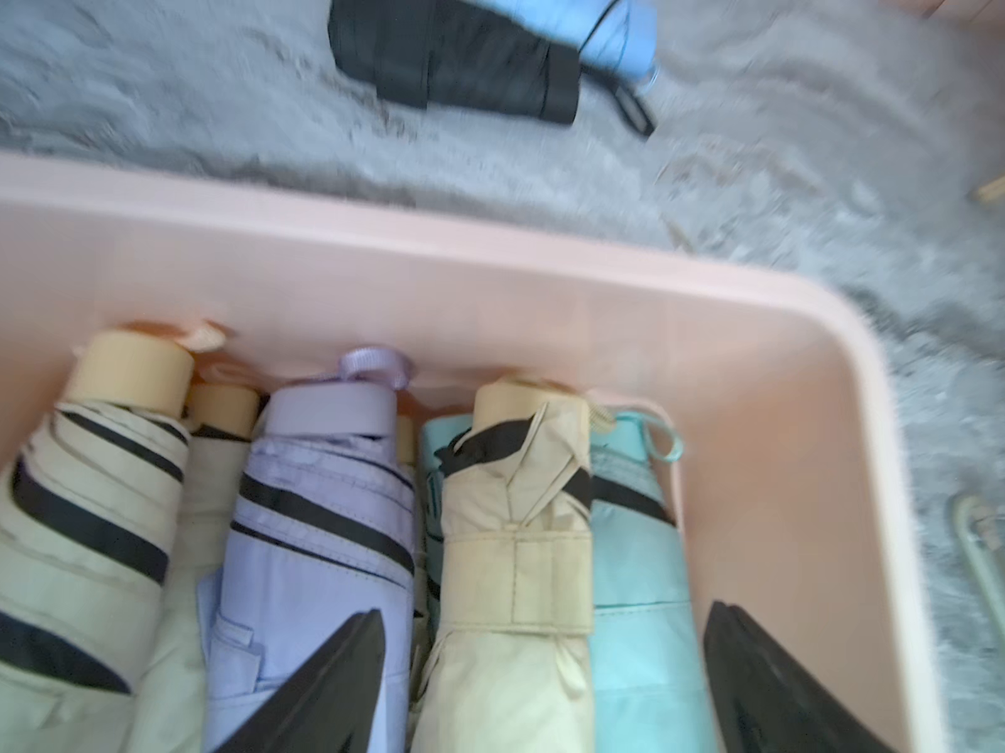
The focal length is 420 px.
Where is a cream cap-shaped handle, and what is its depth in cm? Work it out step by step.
Pixel: (131, 369)
Edge pixels: (124, 406), (137, 332)
Apparent size = sqrt((137 - 124)^2 + (406 - 332)^2) = 75 px
Actual size ≈ 2.3 cm
Distance = focal length * actual size / apparent size = 420 * 2.3 / 75 = 12.9 cm
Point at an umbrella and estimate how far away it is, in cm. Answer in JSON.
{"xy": [508, 667], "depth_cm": 13.6}
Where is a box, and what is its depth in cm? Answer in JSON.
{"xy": [85, 246], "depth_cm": 10.7}
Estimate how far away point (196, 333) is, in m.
0.144
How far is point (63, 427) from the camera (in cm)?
12.4
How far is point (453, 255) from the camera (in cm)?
11.1
